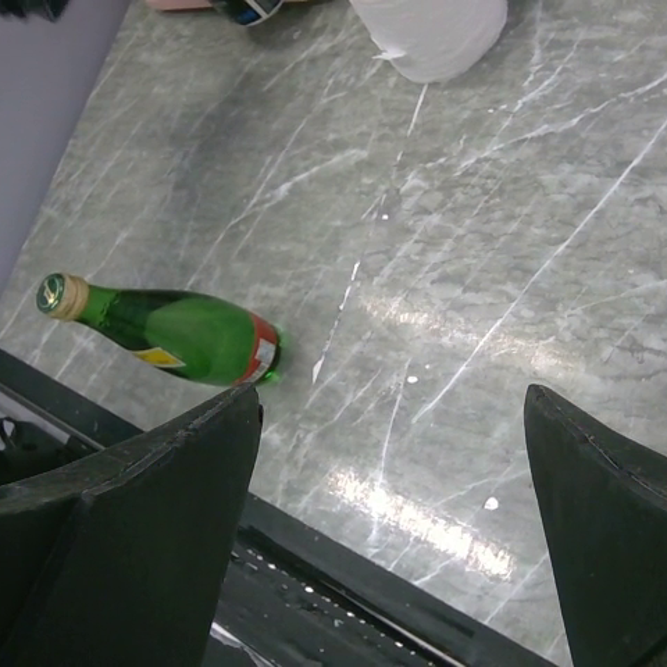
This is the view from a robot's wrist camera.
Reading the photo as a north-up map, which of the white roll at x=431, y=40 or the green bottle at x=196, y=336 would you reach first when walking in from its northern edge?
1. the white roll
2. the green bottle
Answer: 1
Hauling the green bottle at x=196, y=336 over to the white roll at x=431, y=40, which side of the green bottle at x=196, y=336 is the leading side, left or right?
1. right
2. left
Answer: 1
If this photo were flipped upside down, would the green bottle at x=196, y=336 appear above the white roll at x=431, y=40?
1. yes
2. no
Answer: 1
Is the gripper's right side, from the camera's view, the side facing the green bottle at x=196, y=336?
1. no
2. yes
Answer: 1
